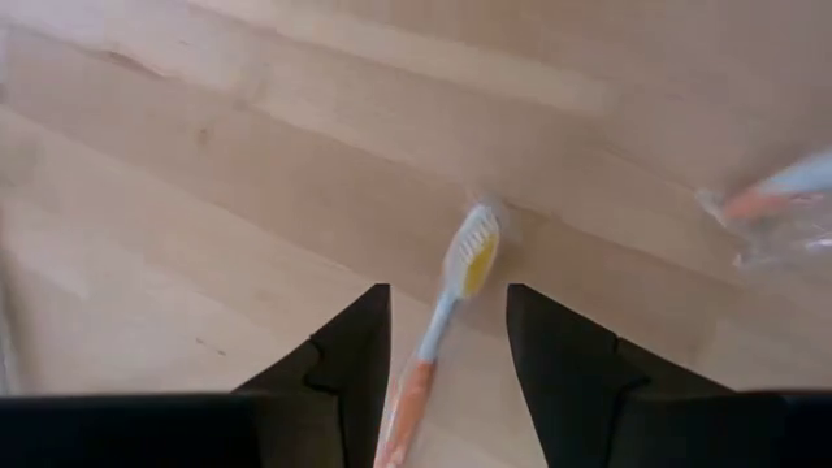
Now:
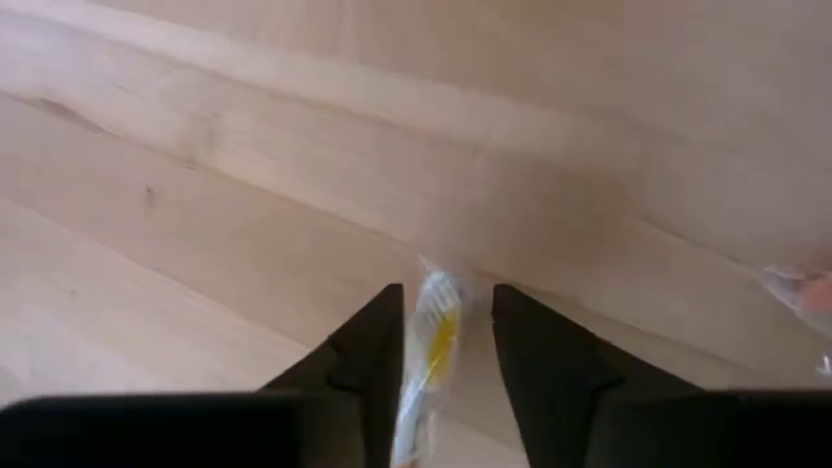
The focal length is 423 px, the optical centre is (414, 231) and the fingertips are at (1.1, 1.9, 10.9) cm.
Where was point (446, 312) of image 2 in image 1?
[487, 235]
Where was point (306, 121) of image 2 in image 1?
[345, 73]
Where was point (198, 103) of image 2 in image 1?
[250, 56]
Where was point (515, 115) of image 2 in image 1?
[518, 68]
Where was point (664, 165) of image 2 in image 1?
[627, 107]
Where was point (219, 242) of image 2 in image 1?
[266, 176]
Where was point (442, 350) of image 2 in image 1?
[480, 266]
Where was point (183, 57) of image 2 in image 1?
[240, 17]
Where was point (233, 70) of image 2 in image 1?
[281, 28]
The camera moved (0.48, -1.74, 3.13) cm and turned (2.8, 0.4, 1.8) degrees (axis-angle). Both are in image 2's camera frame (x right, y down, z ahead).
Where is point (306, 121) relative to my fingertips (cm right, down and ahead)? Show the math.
Match in image 1: (345, 73)
Lens distortion: small
Without the rotation = (345, 73) rotated by (-2.8, -0.4, -1.8) degrees = (339, 98)
Disparity in x = 339 - 306 = 33 px
Pixels from centre = 339 - 414 = -75 px
Depth = (focal length * move right - pixels from centre * move ahead) / disparity = (423 * 0.48 - (-75) * 3.13) / 33 = (203.04 - (-234.75)) / 33 = 437.79 / 33 = 13.3 cm
Right of the camera = (x - centre x) * depth / focal length = (306 - 414) * 13.3 / 423 = -3.4 cm
Down from the camera = (y - centre y) * depth / focal length = (121 - 231) * 13.3 / 423 = -3.5 cm
From the fingertips = (right, down, depth) - fingertips = (-3.4, -3.5, 13.3) - (1.1, 1.9, 10.9) = (-4.5, -5.4, 2.4) cm
Is that point where the fingertips would close? no
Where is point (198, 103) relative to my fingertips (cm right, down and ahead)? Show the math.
Match in image 1: (250, 56)
Lens distortion: small
Without the rotation = (250, 56) rotated by (-2.8, -0.4, -1.8) degrees = (245, 84)
Disparity in x = 245 - 198 = 47 px
Pixels from centre = 245 - 414 = -169 px
Depth = (focal length * move right - pixels from centre * move ahead) / disparity = (423 * 0.48 - (-169) * 3.13) / 47 = (203.04 - (-528.97)) / 47 = 732.01 / 47 = 15.6 cm
Right of the camera = (x - centre x) * depth / focal length = (198 - 414) * 15.6 / 423 = -8.0 cm
Down from the camera = (y - centre y) * depth / focal length = (103 - 231) * 15.6 / 423 = -4.7 cm
From the fingertips = (right, down, depth) - fingertips = (-8.0, -4.7, 15.6) - (1.1, 1.9, 10.9) = (-9.1, -6.6, 4.7) cm
Is that point where the fingertips would close? no
